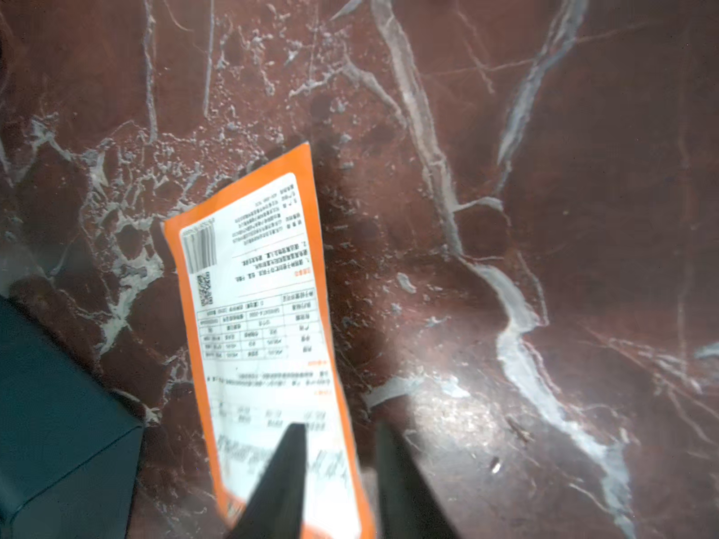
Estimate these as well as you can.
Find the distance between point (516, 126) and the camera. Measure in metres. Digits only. 0.108
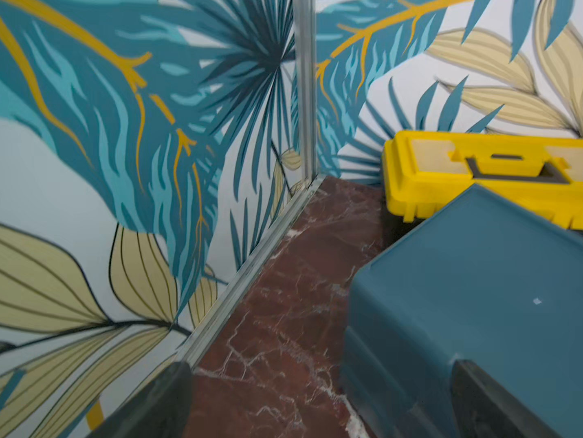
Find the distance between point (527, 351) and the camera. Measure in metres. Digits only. 0.164
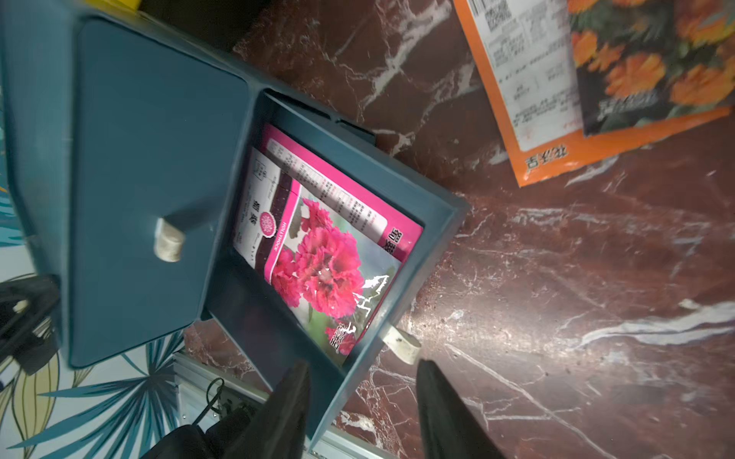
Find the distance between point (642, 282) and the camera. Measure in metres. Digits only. 0.179
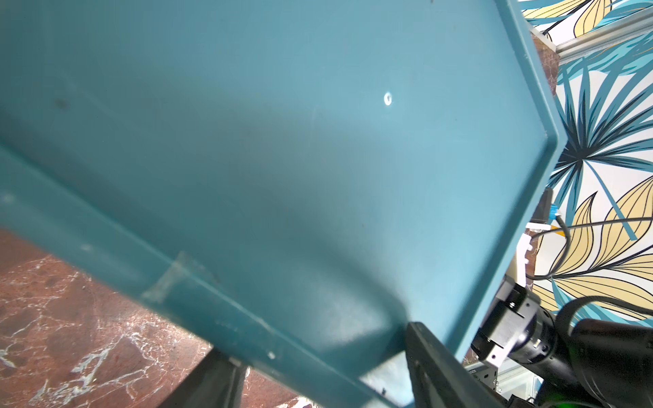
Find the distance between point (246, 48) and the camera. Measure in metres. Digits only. 0.063
